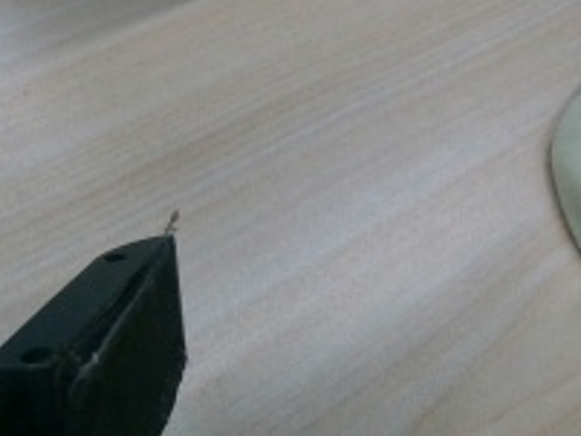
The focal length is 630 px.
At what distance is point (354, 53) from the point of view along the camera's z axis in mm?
168

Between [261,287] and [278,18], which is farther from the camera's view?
[278,18]

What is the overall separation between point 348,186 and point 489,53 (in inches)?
2.42

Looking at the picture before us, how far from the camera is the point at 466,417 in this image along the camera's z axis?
12.3cm

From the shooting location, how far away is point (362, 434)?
121 millimetres

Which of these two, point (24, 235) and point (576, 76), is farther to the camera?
point (576, 76)

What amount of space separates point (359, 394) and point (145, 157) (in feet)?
0.239

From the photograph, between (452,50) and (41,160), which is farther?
(452,50)

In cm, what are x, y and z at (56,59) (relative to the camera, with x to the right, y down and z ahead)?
(-5.7, -3.9, 16.3)

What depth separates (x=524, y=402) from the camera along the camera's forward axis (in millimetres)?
124

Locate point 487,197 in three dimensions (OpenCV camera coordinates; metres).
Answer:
(0.048, -0.005, 0.148)

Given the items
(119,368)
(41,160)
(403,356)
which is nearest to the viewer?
(119,368)

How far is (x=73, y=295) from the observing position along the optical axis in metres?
0.077

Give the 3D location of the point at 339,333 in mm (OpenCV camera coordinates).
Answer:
(11, 24, 131)

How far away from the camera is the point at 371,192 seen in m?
0.148

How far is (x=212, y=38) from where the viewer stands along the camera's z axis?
169 millimetres

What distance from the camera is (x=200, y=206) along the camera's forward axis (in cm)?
14.4

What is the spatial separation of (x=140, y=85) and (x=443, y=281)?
88mm

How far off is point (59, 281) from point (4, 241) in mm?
15

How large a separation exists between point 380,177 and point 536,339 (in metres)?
0.051

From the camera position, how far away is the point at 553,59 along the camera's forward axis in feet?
0.560

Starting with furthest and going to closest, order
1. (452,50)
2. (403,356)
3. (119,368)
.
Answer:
(452,50) > (403,356) > (119,368)

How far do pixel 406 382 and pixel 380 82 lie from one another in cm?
7.9
